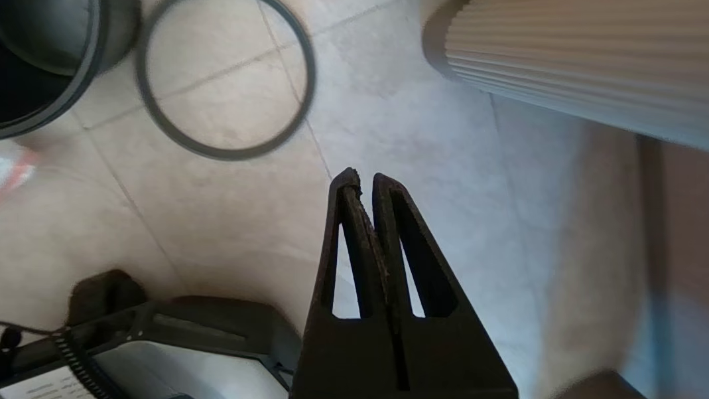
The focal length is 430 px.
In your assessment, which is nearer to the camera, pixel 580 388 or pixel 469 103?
pixel 469 103

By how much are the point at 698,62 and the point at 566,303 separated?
0.790 m

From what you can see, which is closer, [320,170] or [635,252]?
[320,170]

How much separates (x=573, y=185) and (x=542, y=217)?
0.273 ft

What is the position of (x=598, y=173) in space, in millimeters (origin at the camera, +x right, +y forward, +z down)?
(473, 844, -50)

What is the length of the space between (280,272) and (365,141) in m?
0.281

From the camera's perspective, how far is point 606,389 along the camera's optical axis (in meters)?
1.032

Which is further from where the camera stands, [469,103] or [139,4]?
[469,103]

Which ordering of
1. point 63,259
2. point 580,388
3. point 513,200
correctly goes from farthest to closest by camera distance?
point 580,388, point 513,200, point 63,259

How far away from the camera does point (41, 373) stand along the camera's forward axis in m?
0.474

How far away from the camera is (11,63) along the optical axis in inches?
21.10

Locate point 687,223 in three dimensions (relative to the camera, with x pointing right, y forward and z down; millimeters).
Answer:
(628, 822, 45)

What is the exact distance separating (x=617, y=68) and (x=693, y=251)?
71.0cm

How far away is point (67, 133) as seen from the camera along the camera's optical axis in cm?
60.8

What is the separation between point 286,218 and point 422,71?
33.4 centimetres

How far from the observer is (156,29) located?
592 mm

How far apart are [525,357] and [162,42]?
972mm

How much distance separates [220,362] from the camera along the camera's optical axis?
52.9cm

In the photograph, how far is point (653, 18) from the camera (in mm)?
303

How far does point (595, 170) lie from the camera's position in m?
0.840

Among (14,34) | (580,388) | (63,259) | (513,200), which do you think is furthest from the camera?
(580,388)

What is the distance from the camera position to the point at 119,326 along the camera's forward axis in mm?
507

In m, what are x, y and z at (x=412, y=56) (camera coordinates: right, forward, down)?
(0.091, 0.683, -0.227)
